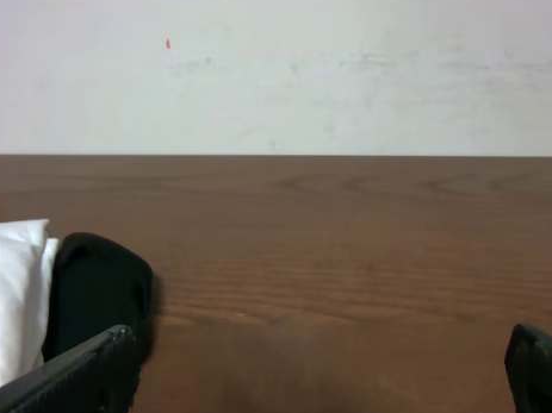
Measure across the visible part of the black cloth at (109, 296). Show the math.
Actual size ≈ 7.0 cm
Endpoints: (50, 296), (150, 296)
Size in pixels = 150 - 50 = 100 px
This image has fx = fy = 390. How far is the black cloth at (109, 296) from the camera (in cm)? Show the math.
Distance from the camera = focal length · actual size / size in pixels = 390 · 7.0 / 100 = 27.3 cm
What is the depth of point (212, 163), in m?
0.594
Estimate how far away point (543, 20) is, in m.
0.532
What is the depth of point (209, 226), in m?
0.444
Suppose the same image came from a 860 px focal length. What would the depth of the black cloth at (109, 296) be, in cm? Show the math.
Distance from the camera = focal length · actual size / size in pixels = 860 · 7.0 / 100 = 60.2 cm
